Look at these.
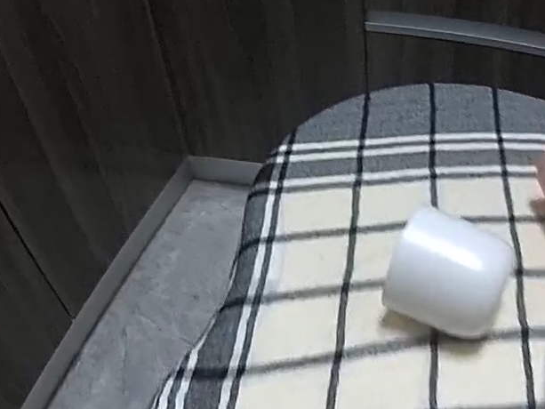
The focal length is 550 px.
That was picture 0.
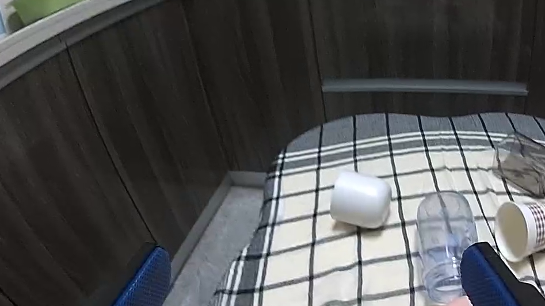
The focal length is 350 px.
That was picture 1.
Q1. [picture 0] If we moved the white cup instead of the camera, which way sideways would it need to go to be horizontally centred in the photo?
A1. Left.

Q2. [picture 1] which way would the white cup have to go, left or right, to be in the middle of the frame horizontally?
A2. Left.

